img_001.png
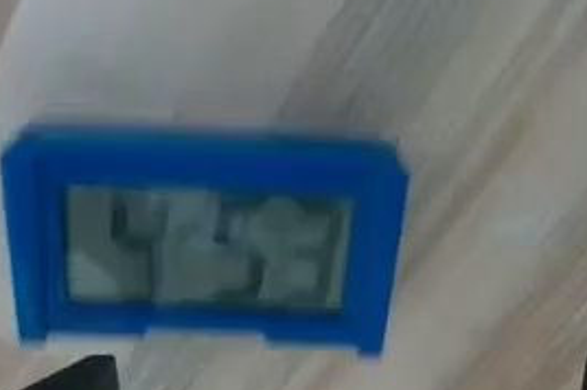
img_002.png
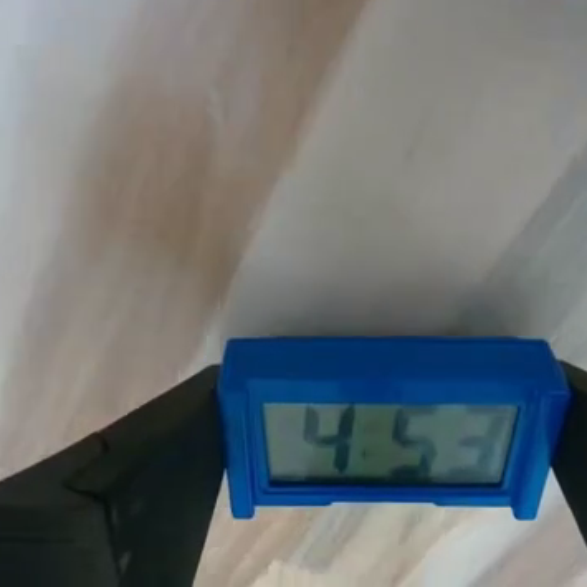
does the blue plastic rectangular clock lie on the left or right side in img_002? right
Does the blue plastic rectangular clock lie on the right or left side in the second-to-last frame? left
